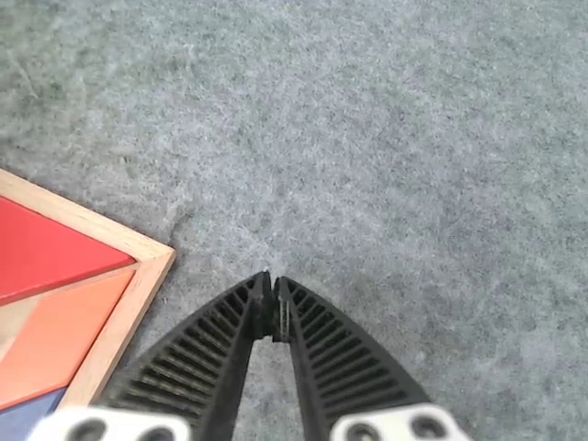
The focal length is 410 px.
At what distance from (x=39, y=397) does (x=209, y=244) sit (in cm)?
8.5

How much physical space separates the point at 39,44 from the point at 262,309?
185mm

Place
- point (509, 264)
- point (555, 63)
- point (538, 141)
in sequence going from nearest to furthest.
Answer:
point (509, 264) < point (538, 141) < point (555, 63)

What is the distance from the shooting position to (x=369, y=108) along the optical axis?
0.227 metres

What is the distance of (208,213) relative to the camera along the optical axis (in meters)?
0.191

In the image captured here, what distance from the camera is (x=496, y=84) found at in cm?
24.9

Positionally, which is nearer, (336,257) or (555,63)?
(336,257)

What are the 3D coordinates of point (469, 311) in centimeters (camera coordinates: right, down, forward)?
(7.9, 4.3, 19.8)

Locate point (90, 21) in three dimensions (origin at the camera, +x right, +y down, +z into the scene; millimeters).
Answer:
(-110, -103, 214)

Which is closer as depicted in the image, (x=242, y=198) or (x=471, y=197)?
(x=242, y=198)

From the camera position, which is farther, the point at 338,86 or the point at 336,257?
the point at 338,86

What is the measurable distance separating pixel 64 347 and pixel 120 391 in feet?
0.321

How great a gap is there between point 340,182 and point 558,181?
127 mm

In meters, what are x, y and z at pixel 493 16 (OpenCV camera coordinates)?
(0.122, -0.131, 0.267)

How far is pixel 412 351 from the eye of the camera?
0.187m

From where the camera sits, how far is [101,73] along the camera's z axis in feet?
0.675

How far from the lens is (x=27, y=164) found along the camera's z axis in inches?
7.27

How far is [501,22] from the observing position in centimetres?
26.6

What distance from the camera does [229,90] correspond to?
215 mm

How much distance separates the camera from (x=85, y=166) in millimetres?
189

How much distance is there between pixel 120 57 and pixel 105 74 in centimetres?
1.3

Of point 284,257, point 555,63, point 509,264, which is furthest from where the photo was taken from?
point 555,63

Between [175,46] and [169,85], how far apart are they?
2.5 cm
